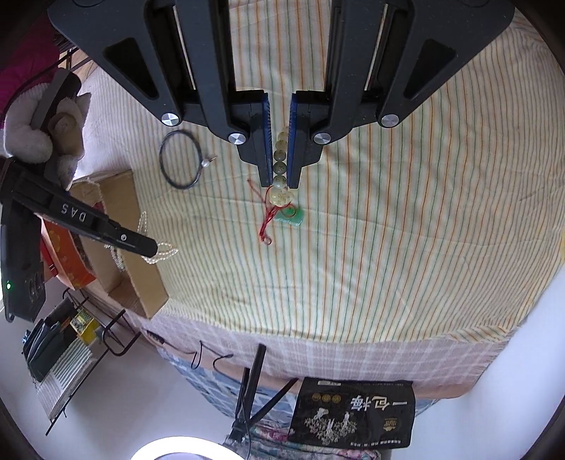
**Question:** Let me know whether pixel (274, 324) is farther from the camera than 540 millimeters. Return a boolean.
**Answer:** false

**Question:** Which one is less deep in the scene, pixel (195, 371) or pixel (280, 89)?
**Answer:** pixel (280, 89)

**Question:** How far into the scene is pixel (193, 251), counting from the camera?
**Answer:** 280 millimeters

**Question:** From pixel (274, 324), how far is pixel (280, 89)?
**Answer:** 295 millimeters

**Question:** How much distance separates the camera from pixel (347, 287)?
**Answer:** 233 millimeters

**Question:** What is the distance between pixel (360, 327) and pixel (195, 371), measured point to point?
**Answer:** 664 millimeters

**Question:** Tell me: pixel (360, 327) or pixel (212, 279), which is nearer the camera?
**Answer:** pixel (360, 327)

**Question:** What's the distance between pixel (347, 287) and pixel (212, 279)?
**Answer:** 189 millimeters

